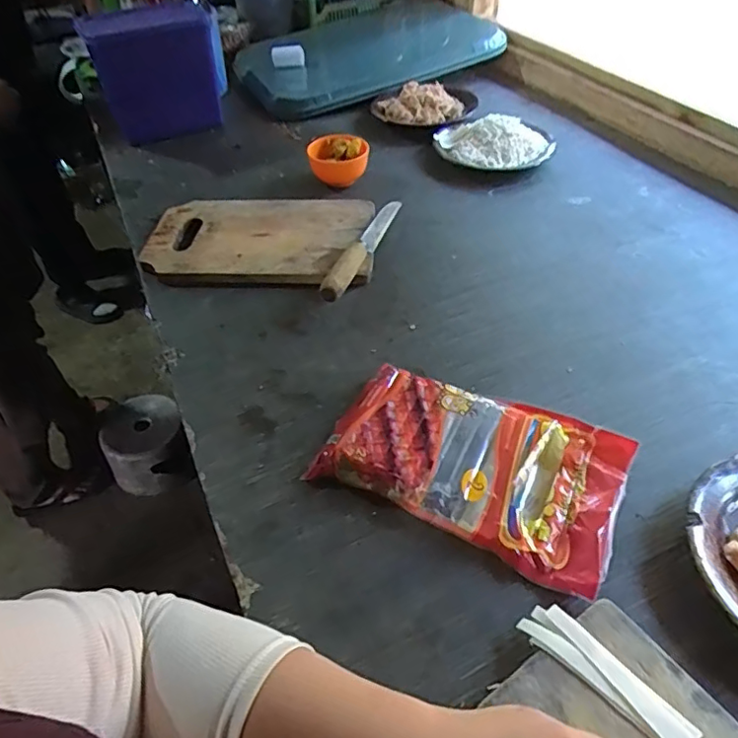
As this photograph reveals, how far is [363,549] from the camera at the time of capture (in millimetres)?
433

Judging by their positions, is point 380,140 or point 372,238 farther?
point 380,140

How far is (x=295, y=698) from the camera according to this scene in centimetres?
31.0

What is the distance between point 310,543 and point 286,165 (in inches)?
26.12

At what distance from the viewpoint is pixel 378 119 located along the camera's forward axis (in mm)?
957

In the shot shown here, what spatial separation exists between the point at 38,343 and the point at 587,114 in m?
1.56

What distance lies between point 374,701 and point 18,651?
189 millimetres

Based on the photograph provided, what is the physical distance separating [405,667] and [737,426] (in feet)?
1.21

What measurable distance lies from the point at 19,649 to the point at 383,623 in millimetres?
221

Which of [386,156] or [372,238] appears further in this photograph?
[386,156]

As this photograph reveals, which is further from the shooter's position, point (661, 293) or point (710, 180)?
point (710, 180)

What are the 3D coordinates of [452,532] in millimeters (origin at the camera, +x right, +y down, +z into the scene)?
(65, 127, 436)

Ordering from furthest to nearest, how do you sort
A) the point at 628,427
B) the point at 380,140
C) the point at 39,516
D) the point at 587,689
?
the point at 39,516
the point at 380,140
the point at 628,427
the point at 587,689

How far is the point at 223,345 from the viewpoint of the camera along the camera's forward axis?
0.60 metres

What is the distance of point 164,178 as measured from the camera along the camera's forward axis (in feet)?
2.88

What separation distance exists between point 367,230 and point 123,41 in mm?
592

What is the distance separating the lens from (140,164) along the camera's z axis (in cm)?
91.4

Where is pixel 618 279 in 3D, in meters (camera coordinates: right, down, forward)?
(0.294, -0.105, 0.660)

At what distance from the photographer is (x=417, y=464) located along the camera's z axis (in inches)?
17.90

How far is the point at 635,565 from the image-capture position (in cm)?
41.9

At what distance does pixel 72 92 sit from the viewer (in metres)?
1.32

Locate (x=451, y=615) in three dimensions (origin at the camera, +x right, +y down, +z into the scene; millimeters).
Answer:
(58, 175, 397)

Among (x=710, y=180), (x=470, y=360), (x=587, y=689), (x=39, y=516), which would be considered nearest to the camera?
(x=587, y=689)
